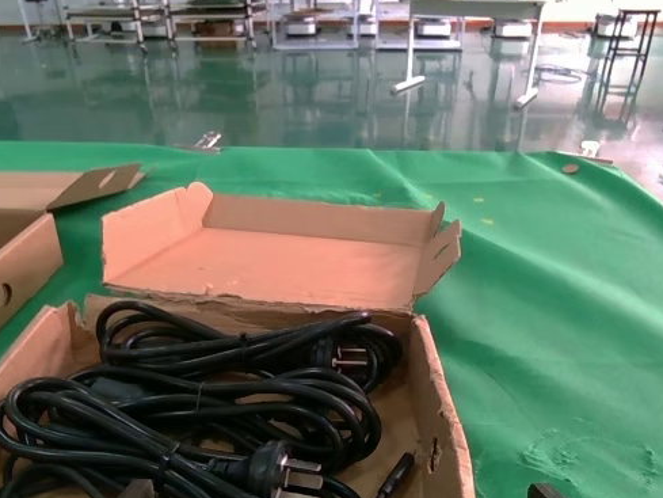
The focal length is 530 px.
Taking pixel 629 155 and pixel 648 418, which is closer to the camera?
pixel 648 418

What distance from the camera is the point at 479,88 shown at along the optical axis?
3.154 meters

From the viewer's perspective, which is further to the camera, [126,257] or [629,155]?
[629,155]

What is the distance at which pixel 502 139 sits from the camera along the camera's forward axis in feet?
8.233

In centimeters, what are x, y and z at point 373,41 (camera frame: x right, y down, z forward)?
(31.3, -154.5, 405.0)

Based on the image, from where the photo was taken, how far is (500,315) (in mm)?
399

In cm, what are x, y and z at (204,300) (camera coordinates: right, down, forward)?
(-8.7, 3.5, 36.0)

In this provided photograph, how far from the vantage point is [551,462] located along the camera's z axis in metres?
0.284

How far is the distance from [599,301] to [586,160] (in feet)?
0.988

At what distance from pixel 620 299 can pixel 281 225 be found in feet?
0.979

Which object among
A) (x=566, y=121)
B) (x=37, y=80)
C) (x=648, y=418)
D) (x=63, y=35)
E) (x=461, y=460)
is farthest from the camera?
(x=63, y=35)

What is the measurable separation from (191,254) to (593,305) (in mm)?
327

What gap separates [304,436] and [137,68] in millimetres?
4004

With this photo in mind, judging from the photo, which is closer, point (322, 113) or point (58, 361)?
point (58, 361)

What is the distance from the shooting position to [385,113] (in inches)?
112.17

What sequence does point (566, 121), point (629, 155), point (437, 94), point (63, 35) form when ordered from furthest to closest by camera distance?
point (63, 35) > point (437, 94) > point (566, 121) > point (629, 155)

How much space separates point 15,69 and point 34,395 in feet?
14.411

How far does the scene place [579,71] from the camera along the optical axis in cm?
342.2

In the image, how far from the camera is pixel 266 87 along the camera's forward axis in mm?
3322

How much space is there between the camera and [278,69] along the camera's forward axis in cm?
363.7

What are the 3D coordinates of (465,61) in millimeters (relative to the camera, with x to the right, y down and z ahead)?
(895, -1245, 3617)

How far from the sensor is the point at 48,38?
15.307 ft

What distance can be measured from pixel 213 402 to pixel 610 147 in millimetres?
2564
